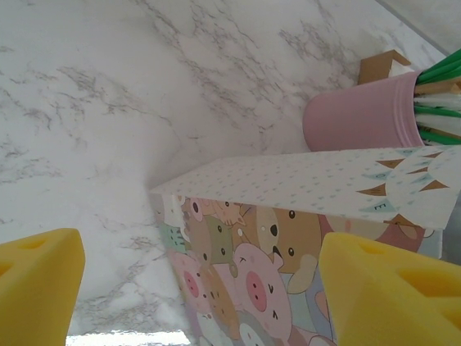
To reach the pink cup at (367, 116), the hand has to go right.
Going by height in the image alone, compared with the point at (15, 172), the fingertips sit lower.
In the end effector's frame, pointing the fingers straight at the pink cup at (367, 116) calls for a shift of 202 millimetres right and 85 millimetres down.
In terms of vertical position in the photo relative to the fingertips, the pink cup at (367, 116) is further up.
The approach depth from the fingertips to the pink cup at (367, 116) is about 300 millimetres.
